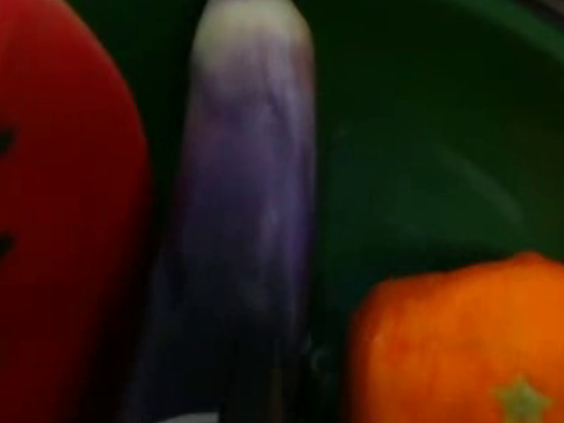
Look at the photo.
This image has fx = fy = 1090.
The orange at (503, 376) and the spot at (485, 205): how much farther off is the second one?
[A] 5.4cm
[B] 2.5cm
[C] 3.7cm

A

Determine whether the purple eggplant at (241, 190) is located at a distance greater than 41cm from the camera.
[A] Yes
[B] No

B

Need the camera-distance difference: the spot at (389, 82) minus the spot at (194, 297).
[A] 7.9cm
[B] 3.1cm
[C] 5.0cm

B

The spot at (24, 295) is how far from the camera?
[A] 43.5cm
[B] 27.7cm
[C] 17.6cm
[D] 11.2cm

C

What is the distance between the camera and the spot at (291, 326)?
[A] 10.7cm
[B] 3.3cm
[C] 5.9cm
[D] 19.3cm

D

